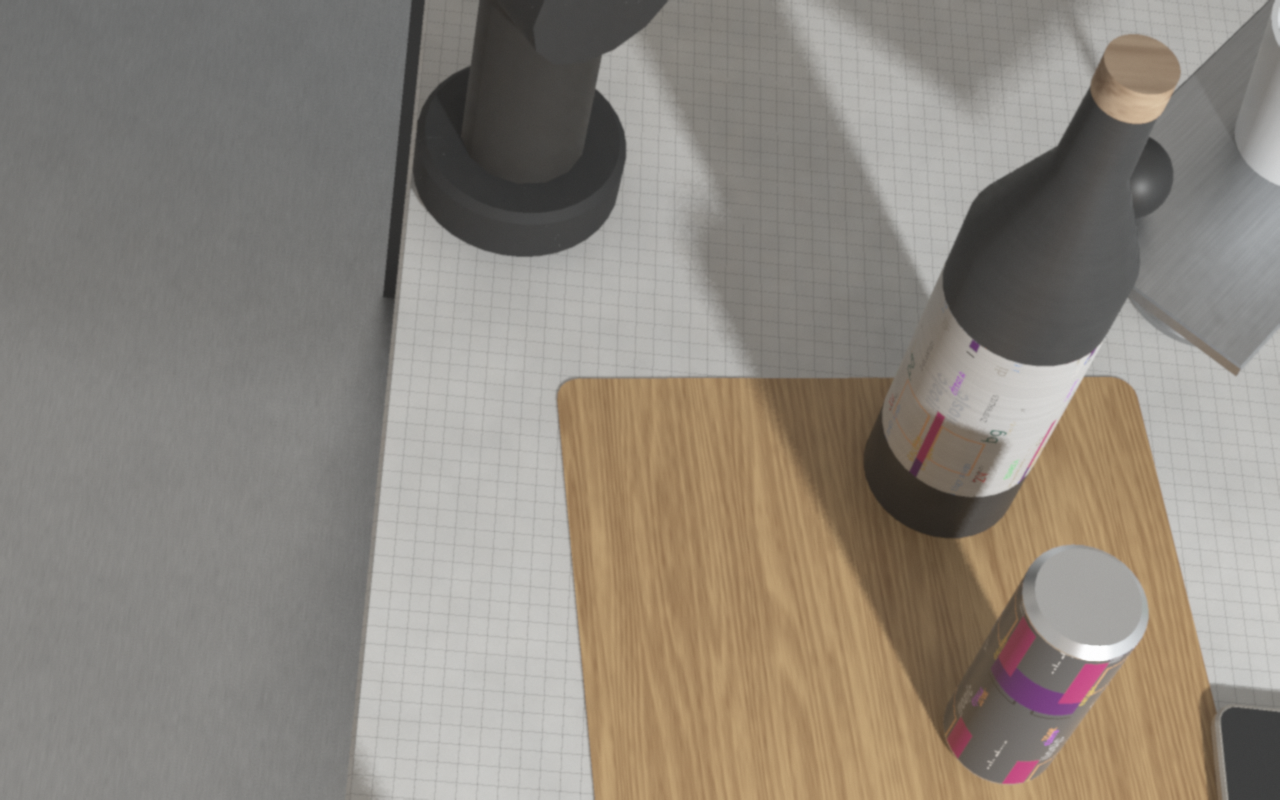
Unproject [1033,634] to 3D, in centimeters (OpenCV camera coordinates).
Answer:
(15.9, 9.5, 94.0)

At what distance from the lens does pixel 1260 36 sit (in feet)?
3.793

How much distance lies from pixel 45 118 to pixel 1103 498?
1.477 metres

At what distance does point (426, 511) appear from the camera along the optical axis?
3.527 feet

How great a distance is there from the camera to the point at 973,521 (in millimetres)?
1097

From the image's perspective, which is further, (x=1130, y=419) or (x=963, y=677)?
(x=1130, y=419)

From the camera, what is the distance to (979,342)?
98.4cm

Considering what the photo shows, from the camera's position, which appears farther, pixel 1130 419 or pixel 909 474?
pixel 1130 419

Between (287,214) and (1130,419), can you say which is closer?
(1130,419)

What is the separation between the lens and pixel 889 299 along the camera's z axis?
1.181 metres

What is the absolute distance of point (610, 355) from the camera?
1.137 meters

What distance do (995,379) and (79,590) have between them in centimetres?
124.6

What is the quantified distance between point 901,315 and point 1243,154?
0.185 m

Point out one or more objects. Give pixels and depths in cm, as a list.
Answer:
- can (1045, 663): 94.6 cm

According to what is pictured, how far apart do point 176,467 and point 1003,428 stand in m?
1.249

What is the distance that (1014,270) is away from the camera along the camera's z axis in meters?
0.948

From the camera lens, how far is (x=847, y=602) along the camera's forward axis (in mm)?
1081

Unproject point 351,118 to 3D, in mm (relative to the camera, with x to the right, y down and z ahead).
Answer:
(-295, -288, 2375)
